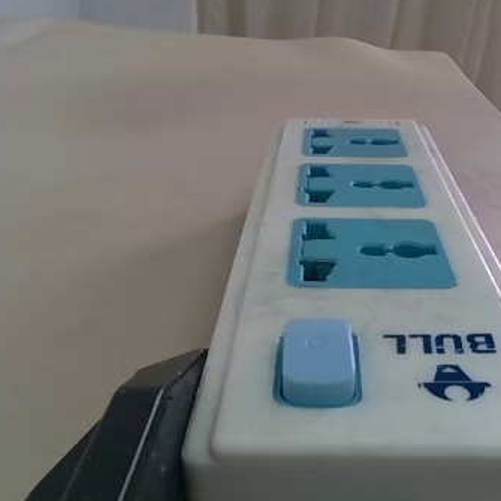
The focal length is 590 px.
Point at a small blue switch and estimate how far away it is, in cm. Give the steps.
Pixel: (319, 376)
Endpoints: (280, 363), (356, 363)
Size in pixels = 356 - 280 = 76 px
Physical size ≈ 1.1 cm
Distance from the camera = focal length · physical size / size in pixels = 590 · 1.1 / 76 = 8.5 cm
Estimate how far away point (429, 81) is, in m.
0.491
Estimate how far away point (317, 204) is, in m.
0.154
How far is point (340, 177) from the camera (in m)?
0.171
